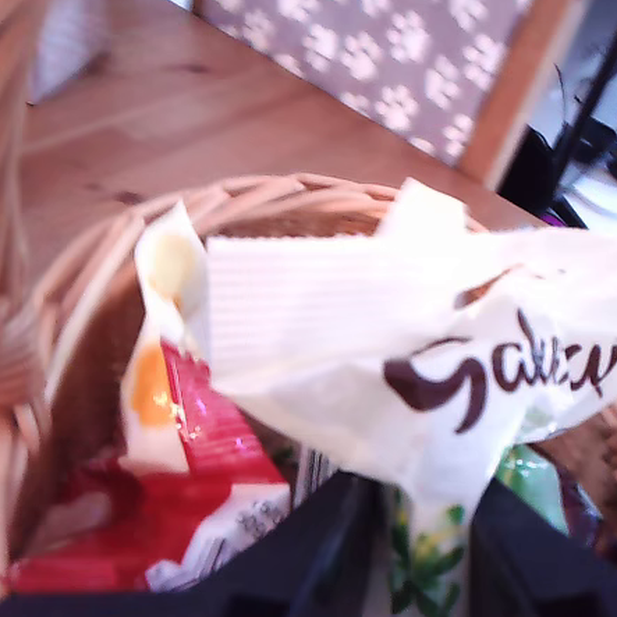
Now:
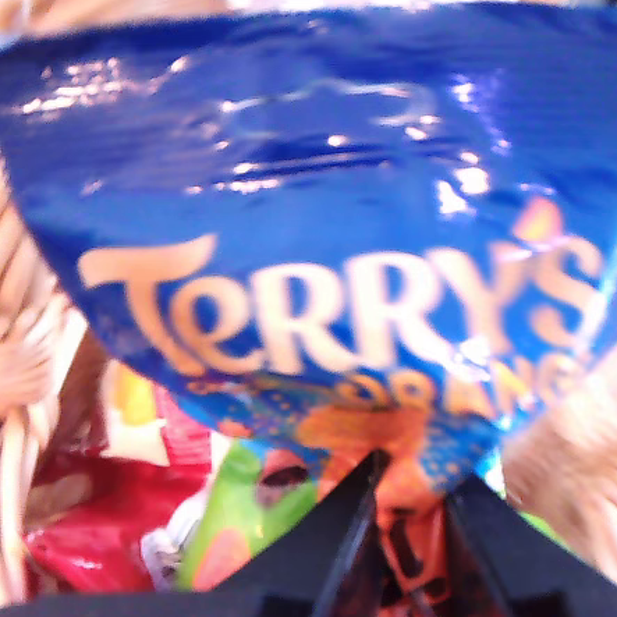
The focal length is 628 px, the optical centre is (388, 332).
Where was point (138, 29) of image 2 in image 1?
moved
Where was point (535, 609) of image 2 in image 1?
on the gripper
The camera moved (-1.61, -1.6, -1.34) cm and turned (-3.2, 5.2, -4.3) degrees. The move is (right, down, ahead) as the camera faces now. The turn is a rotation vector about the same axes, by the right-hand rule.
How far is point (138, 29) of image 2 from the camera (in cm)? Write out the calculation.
In image 1: it moved, so can't triangulate
Depth by eye ≈ 8.8 cm
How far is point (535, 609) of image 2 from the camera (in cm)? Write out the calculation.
In image 1: it moves with the camera, so can't triangulate
Depth by eye ≈ 6.8 cm
